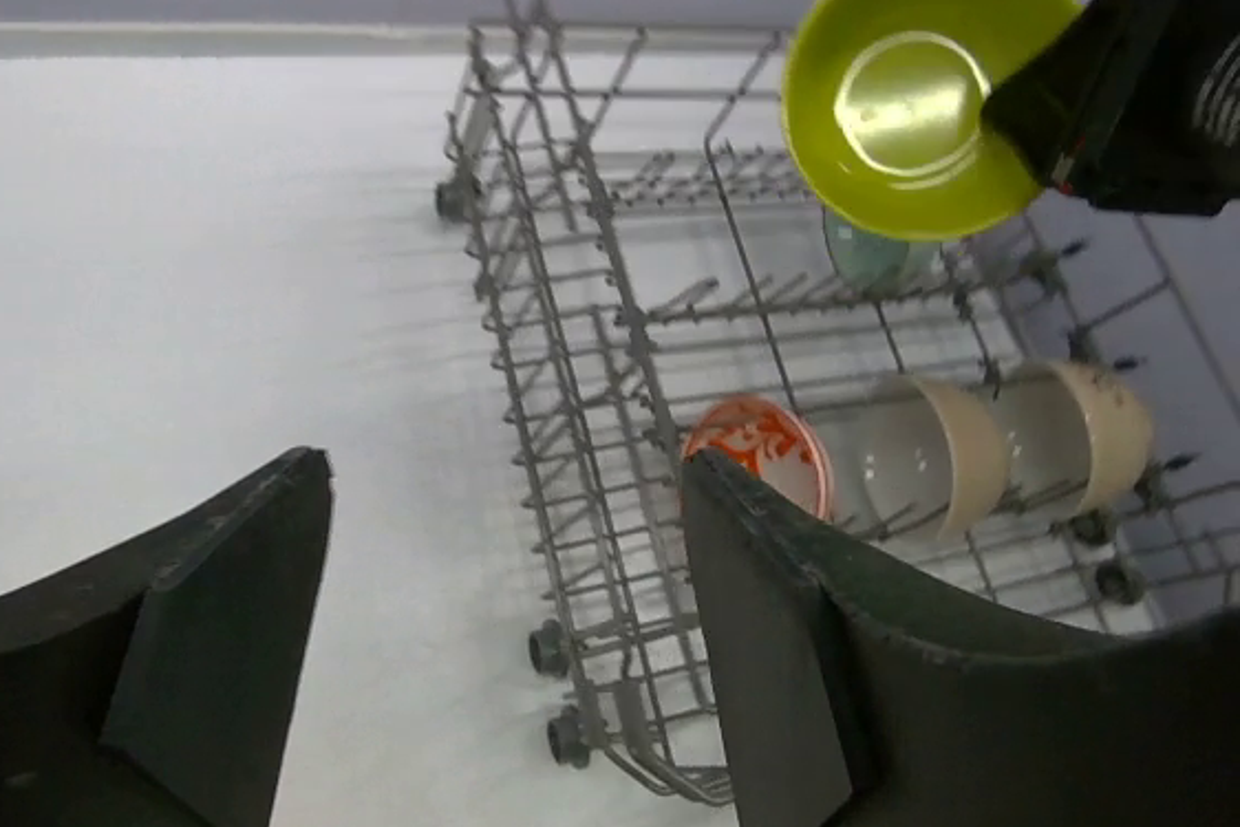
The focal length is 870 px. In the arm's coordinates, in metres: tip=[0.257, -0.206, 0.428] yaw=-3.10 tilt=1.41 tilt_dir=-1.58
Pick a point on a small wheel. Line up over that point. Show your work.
Small wheel: pixel (570, 748)
Spot straight below the gripper: (322, 739)
Error right in the image ≈ 0.141 m
Error up in the image ≈ -0.004 m
Image right, in the arm's axes = (cos(yaw), sin(yaw)) = (cos(-3.10), sin(-3.10)) = (-0.999, -0.042)
Image up, in the arm's axes = (-sin(yaw), cos(yaw)) = (0.042, -0.999)
Move = error right * image right + error up * image up = 0.141 * (-0.999, -0.042) + (-0.004) * (0.042, -0.999) = (-0.141, -0.002) m
Target = tip + move = (0.257, -0.206) + (-0.141, -0.002) = (0.116, -0.208) m
Distance to move = sqrt((-0.141)^2 + (-0.002)^2) = 0.141 m
Lined up before the move (within 0.02 m)? 0.141 >= 0.02, so no
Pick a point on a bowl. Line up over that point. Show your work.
Bowl: pixel (903, 47)
Spot straight below the gripper: (322, 739)
Error right in the image ≈ 0.181 m
Error up in the image ≈ 0.229 m
Image right, in the arm's axes = (cos(yaw), sin(yaw)) = (cos(-3.10), sin(-3.10)) = (-0.999, -0.042)
Image up, in the arm's axes = (-sin(yaw), cos(yaw)) = (0.042, -0.999)
Move = error right * image right + error up * image up = 0.181 * (-0.999, -0.042) + 0.229 * (0.042, -0.999) = (-0.171, -0.236) m
Target = tip + move = (0.257, -0.206) + (-0.171, -0.236) = (0.086, -0.442) m
Distance to move = sqrt((-0.171)^2 + (-0.236)^2) = 0.291 m
Lined up before the move (within 0.02 m)? 0.291 >= 0.02, so no
